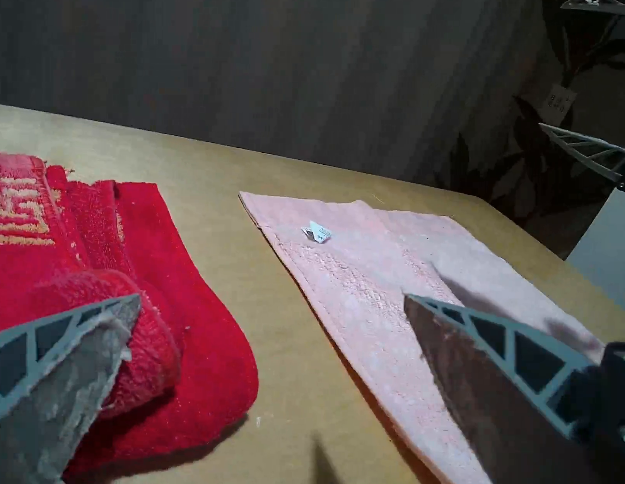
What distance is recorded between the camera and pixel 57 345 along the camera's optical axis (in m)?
0.074

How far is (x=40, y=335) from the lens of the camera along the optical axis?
76 millimetres

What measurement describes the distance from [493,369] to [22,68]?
1.014m

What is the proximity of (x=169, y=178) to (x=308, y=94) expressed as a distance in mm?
787

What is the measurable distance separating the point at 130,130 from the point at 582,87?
1.284 metres

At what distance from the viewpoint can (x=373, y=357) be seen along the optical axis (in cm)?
24.4

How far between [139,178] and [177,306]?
0.188 m

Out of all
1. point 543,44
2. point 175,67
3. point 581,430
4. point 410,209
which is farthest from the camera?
point 543,44

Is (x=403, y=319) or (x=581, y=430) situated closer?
(x=581, y=430)

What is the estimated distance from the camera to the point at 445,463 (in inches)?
7.63

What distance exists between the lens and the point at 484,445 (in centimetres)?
8.0

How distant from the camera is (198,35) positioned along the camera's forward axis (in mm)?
822

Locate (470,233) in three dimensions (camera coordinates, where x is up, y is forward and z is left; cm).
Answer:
(1.0, 52.1, -21.7)

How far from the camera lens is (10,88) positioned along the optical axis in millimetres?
711

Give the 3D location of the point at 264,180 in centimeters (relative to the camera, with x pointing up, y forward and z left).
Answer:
(6.8, 41.6, 5.3)

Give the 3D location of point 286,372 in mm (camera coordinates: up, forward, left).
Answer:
(-73, 213, 14)

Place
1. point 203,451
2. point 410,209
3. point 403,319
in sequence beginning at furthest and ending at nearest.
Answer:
1. point 410,209
2. point 403,319
3. point 203,451

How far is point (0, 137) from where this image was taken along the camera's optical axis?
274 mm

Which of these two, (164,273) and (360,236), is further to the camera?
(360,236)

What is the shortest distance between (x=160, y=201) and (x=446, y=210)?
472 millimetres

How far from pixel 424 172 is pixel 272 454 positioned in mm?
1337

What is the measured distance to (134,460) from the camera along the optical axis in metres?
0.143

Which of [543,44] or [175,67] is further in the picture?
[543,44]
